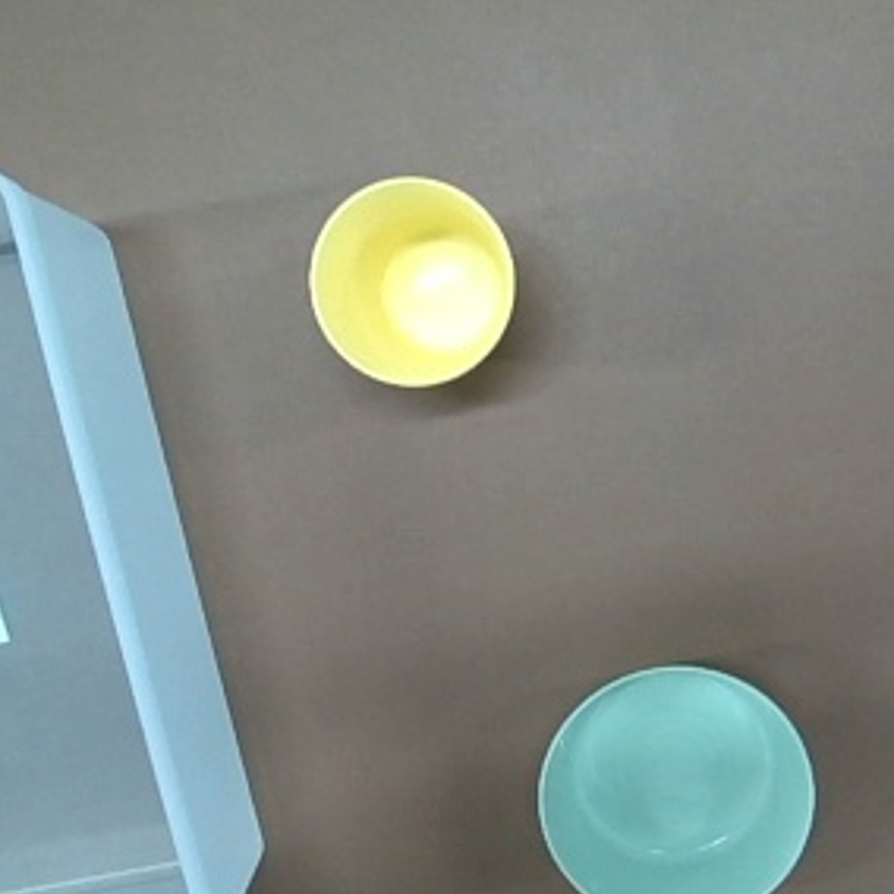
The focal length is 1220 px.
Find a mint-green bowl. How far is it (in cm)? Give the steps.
Pixel: (675, 782)
Opposite edges: (581, 893), (770, 704)
Span in pixels = √((770 - 581)² + (893 - 704)²) = 267 px
Real span ≈ 12.2 cm
Distance from the camera = focal length · real span / span in pixels = 1220 · 12.2 / 267 = 55.7 cm
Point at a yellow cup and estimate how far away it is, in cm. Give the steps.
Pixel: (407, 275)
Opposite edges: (339, 208), (486, 355)
Span in pixels = √((486 - 339)² + (355 - 208)²) = 208 px
Real span ≈ 8.5 cm
Distance from the camera = focal length · real span / span in pixels = 1220 · 8.5 / 208 = 49.9 cm
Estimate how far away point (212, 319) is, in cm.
54.0
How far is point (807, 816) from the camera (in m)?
0.543
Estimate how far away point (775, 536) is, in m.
0.556
